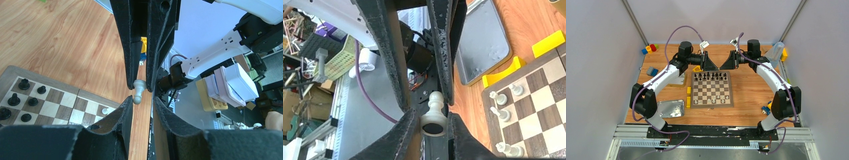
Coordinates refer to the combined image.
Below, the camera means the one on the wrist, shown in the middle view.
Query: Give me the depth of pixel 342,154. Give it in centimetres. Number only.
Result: 85.6
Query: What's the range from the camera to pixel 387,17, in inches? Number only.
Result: 5.7
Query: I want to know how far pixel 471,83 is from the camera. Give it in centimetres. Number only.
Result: 53.2
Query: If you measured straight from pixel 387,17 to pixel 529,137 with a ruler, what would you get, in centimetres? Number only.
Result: 30.1
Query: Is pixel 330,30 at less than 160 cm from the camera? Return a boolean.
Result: True
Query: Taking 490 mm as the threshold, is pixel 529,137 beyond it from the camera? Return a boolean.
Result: False
